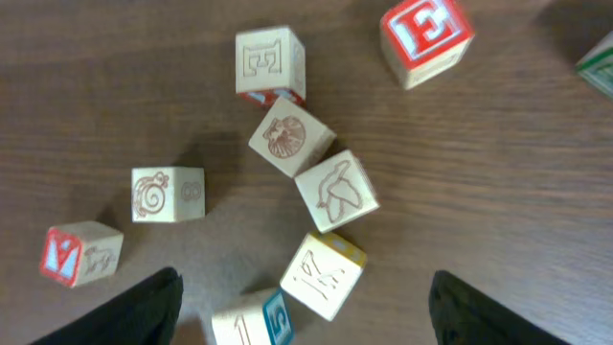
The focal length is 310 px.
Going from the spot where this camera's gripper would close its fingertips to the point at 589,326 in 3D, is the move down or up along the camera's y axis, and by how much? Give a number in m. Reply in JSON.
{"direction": "down", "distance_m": 0.038}

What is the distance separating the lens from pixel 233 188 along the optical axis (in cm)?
19.5

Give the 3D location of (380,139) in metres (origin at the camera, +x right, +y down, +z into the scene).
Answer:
(0.043, -0.018, 0.172)

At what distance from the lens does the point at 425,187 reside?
165 millimetres

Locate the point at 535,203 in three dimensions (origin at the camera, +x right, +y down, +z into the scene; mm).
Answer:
(114, 16, 152)

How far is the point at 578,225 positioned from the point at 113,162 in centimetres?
27.9

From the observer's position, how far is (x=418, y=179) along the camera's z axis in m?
0.167

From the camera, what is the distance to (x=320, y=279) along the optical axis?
147mm

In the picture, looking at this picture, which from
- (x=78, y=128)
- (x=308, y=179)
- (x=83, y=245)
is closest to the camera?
(x=308, y=179)

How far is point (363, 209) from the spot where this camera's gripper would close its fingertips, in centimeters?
5.8

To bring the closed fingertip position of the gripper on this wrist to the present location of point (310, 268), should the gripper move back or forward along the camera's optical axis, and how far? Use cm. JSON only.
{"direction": "forward", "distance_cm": 5.4}

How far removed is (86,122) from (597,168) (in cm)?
31.3

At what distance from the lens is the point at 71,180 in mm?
231

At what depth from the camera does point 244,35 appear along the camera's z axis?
16.2 centimetres

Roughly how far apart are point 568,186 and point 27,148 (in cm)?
36.1

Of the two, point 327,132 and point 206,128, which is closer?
point 327,132

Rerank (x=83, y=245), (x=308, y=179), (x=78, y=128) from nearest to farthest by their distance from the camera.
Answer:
1. (x=308, y=179)
2. (x=83, y=245)
3. (x=78, y=128)

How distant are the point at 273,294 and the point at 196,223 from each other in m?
0.070

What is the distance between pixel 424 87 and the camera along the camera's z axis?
0.167m

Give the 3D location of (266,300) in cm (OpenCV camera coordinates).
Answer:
(-2.0, 6.8, 16.4)

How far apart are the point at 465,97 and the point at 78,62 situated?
26.9cm

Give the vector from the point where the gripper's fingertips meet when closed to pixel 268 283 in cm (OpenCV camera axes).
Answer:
(-2.1, 3.2, 9.2)

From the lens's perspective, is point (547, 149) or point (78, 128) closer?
point (547, 149)

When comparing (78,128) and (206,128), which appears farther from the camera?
(78,128)

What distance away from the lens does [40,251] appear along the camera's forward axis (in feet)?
0.777

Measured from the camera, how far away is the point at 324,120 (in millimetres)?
181

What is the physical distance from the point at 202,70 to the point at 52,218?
6.47 inches
